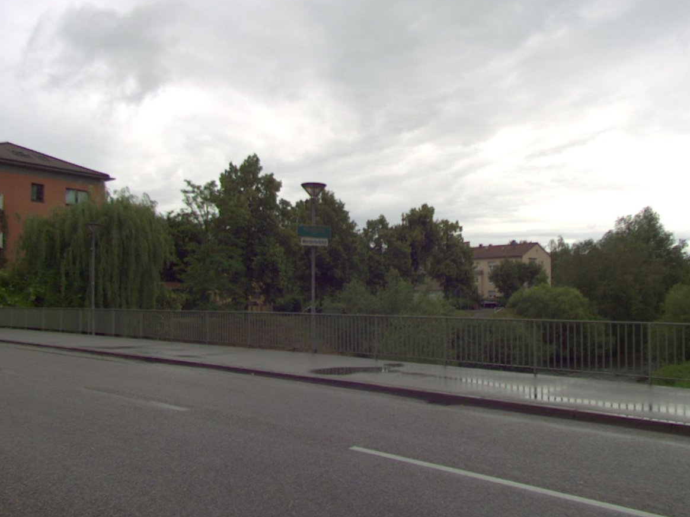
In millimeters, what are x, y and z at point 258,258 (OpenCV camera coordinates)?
(-6918, 21, 47144)

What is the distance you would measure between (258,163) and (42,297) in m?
21.8

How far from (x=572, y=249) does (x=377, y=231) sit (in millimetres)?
23333

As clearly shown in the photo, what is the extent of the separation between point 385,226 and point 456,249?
1675 cm

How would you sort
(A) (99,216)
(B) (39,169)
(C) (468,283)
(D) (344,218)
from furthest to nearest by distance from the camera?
1. (C) (468,283)
2. (D) (344,218)
3. (B) (39,169)
4. (A) (99,216)

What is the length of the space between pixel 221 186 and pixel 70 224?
55.3 ft

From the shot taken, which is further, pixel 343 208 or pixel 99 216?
pixel 343 208

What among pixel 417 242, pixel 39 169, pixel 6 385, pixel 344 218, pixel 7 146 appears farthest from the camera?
pixel 417 242

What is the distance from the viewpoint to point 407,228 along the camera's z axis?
76.2 metres

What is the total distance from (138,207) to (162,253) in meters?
3.51

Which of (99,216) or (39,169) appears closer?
(99,216)

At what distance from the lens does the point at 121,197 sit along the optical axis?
36.5 metres

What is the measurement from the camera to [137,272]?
3627 centimetres

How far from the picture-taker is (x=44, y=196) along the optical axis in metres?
47.4

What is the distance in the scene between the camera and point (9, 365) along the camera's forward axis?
13842 mm

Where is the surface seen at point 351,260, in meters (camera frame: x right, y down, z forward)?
(0.61, 0.26, 58.61)

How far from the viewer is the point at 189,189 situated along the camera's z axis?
43100mm

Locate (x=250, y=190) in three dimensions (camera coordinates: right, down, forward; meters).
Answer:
(-7.72, -5.38, 48.64)

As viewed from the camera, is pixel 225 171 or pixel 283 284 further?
pixel 225 171

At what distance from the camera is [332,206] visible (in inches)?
2303

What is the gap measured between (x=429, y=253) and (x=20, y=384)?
65.2m

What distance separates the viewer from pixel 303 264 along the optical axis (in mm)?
55079

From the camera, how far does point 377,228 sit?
66666mm
